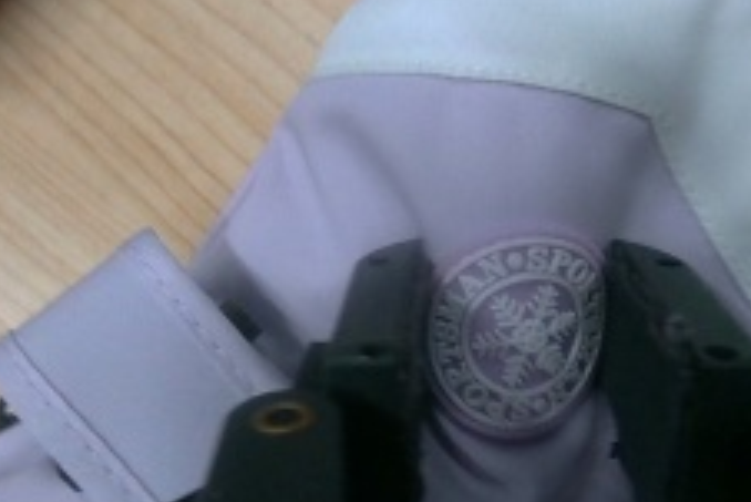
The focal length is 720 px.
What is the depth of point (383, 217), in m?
0.101
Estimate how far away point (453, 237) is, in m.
0.099
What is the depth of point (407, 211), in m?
0.100
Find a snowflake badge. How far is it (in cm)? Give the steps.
Position in the image: (516, 310)
Edges: (516, 241), (516, 433)
Apparent size = 433 - 241 = 192 px
True size: about 2.6 cm
Depth = focal length * true size / apparent size = 720 * 2.6 / 192 = 9.8 cm
